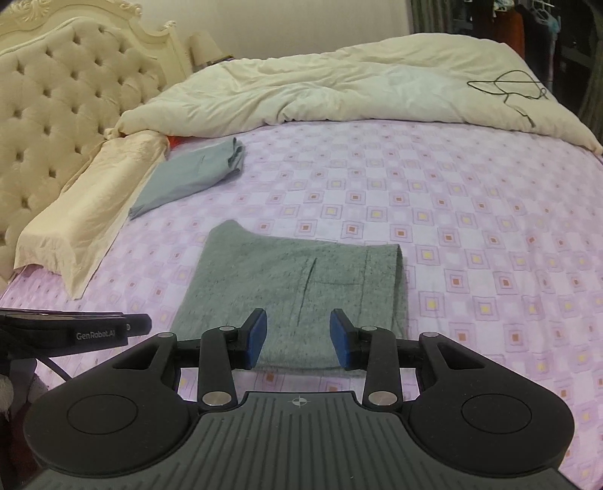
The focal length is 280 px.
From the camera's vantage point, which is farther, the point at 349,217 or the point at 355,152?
the point at 355,152

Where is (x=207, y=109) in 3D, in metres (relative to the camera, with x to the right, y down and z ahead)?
(-0.294, -0.475, 0.798)

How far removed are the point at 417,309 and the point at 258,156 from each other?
54.2cm

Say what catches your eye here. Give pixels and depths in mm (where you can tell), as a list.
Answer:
- wire hanger (509,87)
- cream duvet (339,91): 770 mm

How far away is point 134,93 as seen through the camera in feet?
3.298

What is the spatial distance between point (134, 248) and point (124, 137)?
0.600 meters

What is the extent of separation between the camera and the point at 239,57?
5.881ft

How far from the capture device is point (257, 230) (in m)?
0.494

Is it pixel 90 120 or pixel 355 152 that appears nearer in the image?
pixel 355 152

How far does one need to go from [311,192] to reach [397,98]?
424 millimetres

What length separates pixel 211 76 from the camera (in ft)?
3.544

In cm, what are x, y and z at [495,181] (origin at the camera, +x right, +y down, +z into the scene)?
(39.9, -14.9, 45.3)

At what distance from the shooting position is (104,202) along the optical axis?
0.624 meters

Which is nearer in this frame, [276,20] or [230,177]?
[230,177]

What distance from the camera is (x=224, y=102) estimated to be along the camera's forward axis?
0.810m

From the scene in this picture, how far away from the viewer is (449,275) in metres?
0.351

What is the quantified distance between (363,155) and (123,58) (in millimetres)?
1214

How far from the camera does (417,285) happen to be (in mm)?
355
